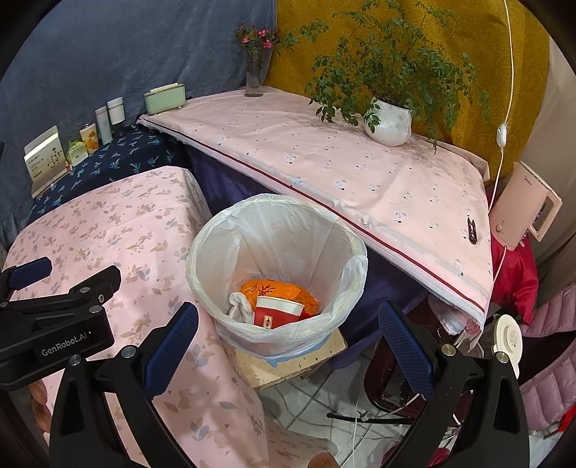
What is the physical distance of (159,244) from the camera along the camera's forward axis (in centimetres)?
31.6

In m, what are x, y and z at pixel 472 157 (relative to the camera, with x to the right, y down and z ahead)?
(0.691, -0.319, 0.583)

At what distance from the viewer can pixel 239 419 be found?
174 mm

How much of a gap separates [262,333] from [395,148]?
65.4 centimetres

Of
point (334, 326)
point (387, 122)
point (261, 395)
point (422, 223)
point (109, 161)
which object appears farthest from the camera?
point (261, 395)

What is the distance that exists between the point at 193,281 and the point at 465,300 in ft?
1.29

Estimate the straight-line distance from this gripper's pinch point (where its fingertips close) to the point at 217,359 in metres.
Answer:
0.15

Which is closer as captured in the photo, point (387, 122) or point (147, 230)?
point (147, 230)

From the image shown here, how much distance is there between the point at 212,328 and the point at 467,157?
950 mm

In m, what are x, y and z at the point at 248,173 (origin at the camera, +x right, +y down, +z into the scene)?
(-0.086, -0.145, 0.453)

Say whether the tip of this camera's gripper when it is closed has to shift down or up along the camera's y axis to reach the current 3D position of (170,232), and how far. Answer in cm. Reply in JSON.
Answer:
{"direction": "up", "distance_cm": 5.2}

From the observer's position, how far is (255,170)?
0.44 m

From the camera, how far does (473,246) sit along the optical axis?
33.4 cm

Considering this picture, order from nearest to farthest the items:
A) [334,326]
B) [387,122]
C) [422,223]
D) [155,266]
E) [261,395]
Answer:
[334,326] < [155,266] < [422,223] < [387,122] < [261,395]

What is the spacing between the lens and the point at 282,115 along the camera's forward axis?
0.70 m

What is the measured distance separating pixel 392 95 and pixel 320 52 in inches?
18.50

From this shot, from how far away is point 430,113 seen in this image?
414mm

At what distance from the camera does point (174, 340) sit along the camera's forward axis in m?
0.08

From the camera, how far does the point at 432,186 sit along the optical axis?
466 millimetres

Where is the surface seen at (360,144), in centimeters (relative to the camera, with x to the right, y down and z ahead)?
(20.4, -27.9, 57.6)

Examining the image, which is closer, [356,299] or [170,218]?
[356,299]

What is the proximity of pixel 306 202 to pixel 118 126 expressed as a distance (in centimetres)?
107.5

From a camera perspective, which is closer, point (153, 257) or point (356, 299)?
point (356, 299)

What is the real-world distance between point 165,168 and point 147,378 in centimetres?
57.2

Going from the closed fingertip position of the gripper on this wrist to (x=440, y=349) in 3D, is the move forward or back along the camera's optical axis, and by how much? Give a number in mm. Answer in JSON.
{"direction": "back", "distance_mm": 65}

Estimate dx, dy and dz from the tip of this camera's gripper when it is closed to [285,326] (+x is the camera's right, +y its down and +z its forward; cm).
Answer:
(-0.6, 5.4, 9.7)

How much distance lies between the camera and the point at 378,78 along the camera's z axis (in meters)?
0.52
